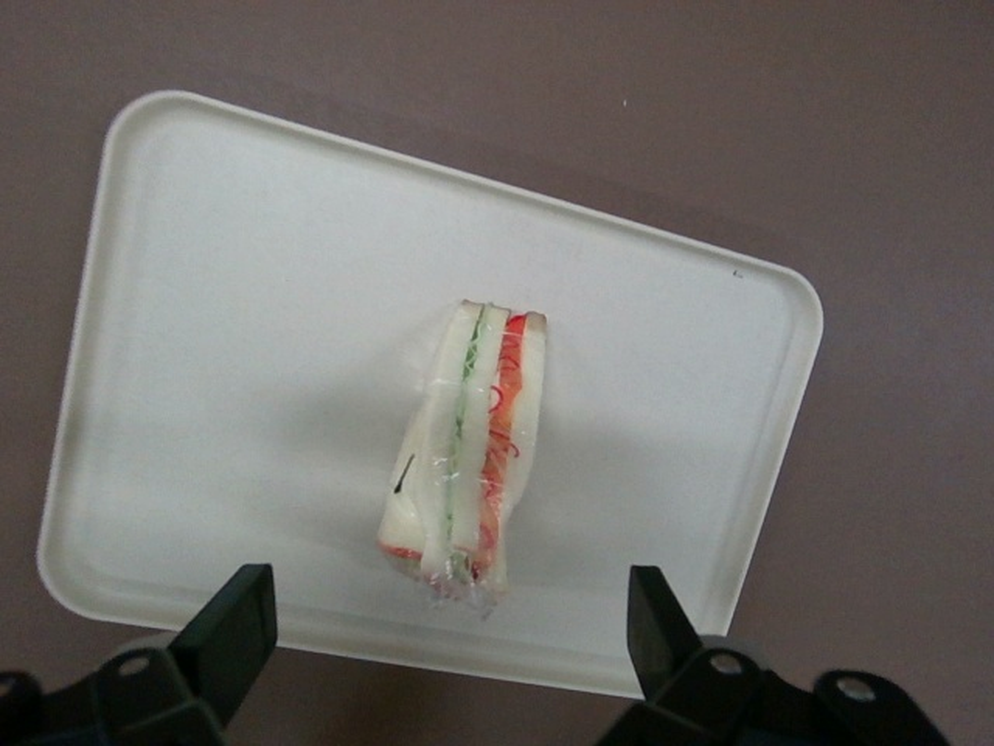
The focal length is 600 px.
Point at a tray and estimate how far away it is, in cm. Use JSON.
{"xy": [281, 268], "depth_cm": 30.3}
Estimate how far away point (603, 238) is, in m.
0.321
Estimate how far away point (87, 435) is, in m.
0.301
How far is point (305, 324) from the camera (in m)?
0.308
